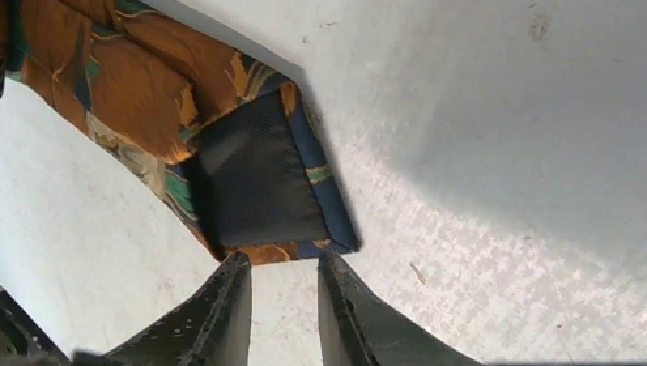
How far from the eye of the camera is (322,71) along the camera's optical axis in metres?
0.164

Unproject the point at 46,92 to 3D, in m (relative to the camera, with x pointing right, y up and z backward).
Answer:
(-0.120, 0.039, -0.236)

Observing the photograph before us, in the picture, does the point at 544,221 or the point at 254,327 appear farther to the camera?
the point at 254,327

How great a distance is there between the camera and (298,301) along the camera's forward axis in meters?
0.208

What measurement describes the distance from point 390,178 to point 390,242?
2.1cm

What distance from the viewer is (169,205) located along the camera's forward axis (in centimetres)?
21.5

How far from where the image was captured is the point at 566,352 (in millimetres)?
152

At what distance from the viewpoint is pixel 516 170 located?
0.142m

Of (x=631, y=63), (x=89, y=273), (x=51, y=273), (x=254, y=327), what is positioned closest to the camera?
(x=631, y=63)

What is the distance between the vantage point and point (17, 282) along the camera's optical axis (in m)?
0.372

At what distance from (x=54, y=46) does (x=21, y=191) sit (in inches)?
5.15

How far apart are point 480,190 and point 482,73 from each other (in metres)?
0.030

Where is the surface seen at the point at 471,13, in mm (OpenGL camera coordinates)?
(34, 39, -134)

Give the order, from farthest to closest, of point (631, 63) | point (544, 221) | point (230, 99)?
1. point (230, 99)
2. point (544, 221)
3. point (631, 63)

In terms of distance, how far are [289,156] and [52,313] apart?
0.262 metres

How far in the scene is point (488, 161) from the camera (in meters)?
0.145

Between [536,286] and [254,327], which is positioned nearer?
[536,286]

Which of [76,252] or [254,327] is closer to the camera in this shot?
[254,327]

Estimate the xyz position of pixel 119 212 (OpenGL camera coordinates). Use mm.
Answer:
(-96, -14, -258)

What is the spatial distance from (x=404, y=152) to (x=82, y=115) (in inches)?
5.33

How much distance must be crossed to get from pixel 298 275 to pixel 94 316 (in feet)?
0.577

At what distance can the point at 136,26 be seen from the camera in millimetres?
192

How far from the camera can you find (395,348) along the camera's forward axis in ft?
0.273
